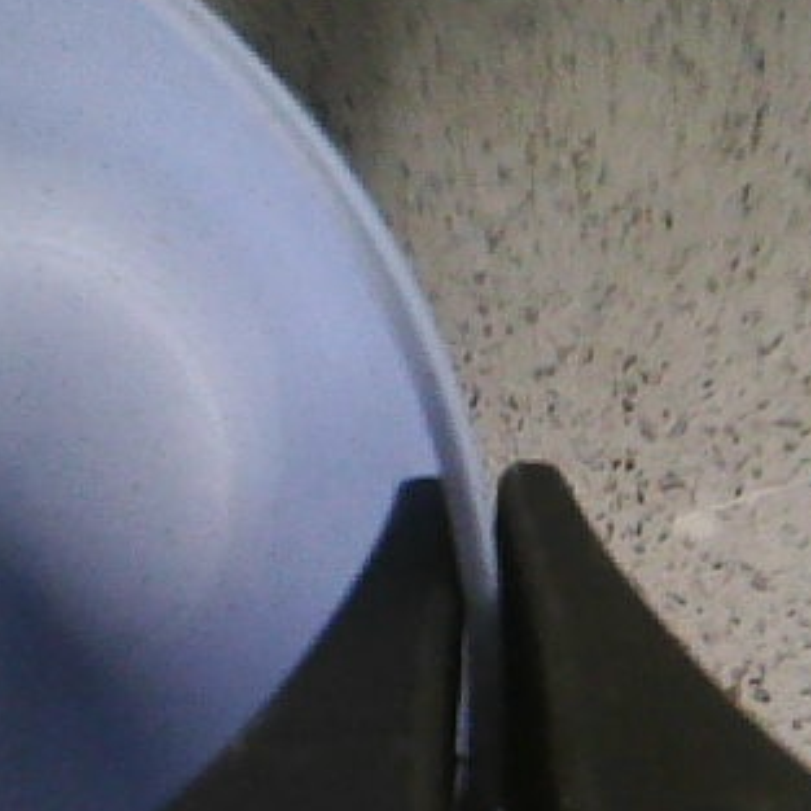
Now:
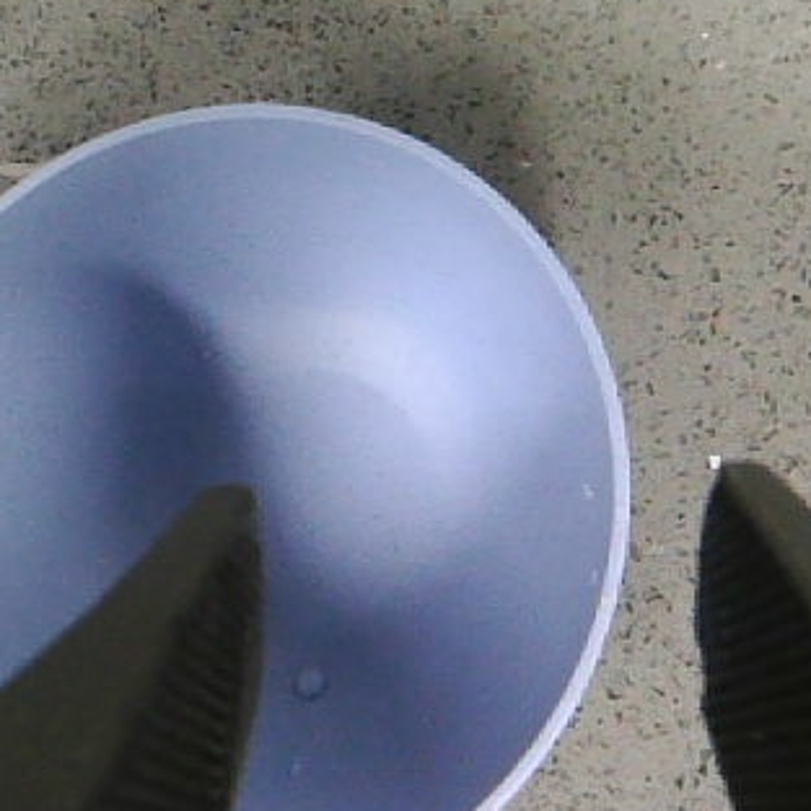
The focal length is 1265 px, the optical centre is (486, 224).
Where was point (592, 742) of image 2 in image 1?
hidden
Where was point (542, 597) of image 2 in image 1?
hidden
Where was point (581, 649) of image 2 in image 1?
hidden
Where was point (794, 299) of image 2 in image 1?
out of view
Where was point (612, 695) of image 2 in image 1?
hidden
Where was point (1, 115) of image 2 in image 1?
out of view
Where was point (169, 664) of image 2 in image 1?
on the gripper
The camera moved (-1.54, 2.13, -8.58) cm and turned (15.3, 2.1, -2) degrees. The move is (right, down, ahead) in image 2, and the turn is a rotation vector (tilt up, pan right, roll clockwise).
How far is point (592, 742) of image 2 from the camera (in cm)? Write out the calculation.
Same point in image 1: hidden, so can't triangulate
Estimated depth ≈ 28.5 cm
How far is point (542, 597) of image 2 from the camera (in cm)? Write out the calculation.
Same point in image 1: hidden, so can't triangulate
Estimated depth ≈ 25.5 cm
